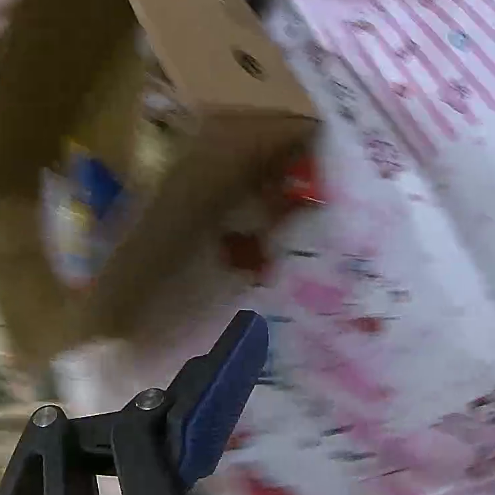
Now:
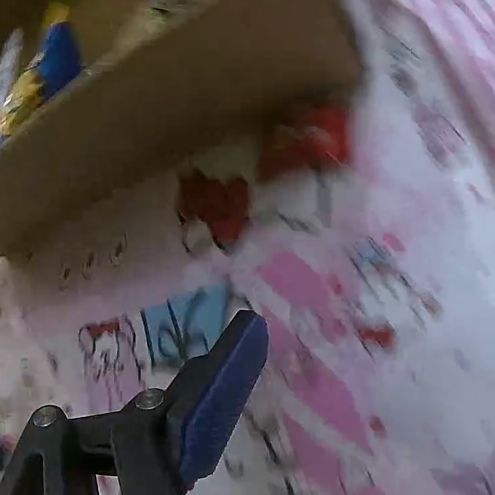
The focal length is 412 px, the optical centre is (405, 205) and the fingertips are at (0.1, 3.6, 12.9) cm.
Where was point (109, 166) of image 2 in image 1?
[159, 248]
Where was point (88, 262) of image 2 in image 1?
[171, 322]
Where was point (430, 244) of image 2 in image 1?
[393, 246]
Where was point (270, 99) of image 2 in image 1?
[257, 165]
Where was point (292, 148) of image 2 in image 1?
[283, 196]
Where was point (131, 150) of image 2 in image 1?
[172, 240]
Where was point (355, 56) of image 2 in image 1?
[304, 115]
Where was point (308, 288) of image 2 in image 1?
[320, 299]
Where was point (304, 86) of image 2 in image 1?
[276, 148]
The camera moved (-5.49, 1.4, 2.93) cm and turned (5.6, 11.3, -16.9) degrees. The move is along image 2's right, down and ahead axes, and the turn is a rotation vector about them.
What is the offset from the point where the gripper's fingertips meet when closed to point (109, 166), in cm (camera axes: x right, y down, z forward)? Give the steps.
In image 1: (159, 248)
Lens distortion: too large to triangulate
Depth by eye: about 14.4 cm
Right of the camera: about -12.8 cm
Down from the camera: about -1.7 cm
From the fingertips = (right, down, depth) - fingertips = (-12.8, -1.7, 14.4) - (0.1, 3.6, 12.9) = (-12.9, -5.3, 1.5) cm
Would closing now pinch that exact spot? no
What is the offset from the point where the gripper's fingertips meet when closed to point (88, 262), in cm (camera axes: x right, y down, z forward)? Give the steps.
In image 1: (171, 322)
Lens distortion: too large to triangulate
Depth by eye: about 16.6 cm
Right of the camera: about -16.5 cm
Down from the camera: about 3.0 cm
From the fingertips = (right, down, depth) - fingertips = (-16.5, 3.0, 16.6) - (0.1, 3.6, 12.9) = (-16.6, -0.6, 3.7) cm
Would closing now pinch that exact spot? no
